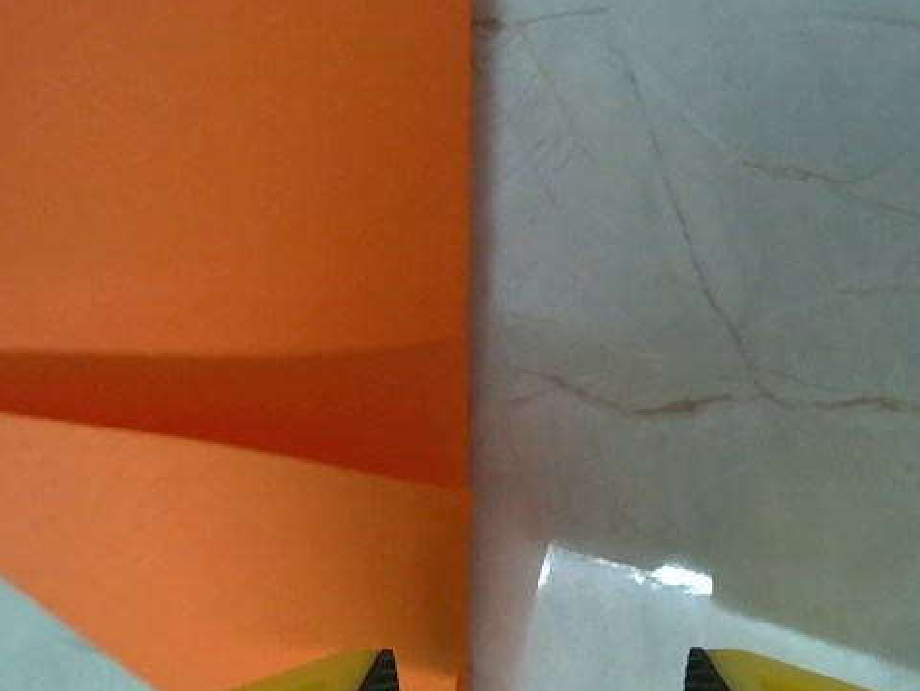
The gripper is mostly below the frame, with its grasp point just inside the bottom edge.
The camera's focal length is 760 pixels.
**Question:** Calculate the tool-frame translation, excluding approach, that aligns the gripper with the orange paper near (197, 147). No need to be exact.
**Answer:** Aligning the claw with the orange paper near (197, 147) in the tool frame takes 0.05 metres left and 0.06 metres up.

**Question:** How far should the end effector advance along its axis to be level with the orange paper near (197, 147)? No need to be exact.
**Answer:** The approach-axis offset between the TCP and the orange paper near (197, 147) is 0.05 metres.

